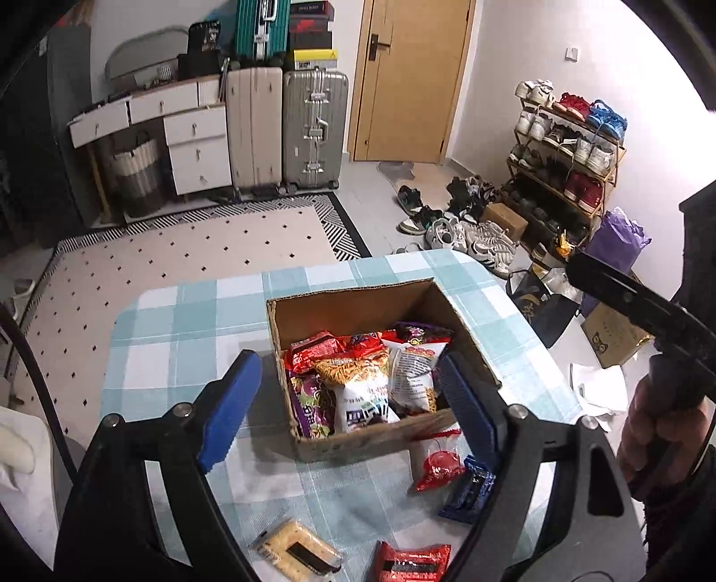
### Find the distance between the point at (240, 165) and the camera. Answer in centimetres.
137.6

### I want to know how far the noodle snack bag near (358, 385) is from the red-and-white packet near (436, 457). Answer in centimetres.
13.1

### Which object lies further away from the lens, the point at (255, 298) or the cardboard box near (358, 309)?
point at (255, 298)

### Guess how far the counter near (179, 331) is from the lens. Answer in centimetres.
34.8

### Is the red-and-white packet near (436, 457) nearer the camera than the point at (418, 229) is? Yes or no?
Yes

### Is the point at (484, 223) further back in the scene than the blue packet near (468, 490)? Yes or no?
Yes

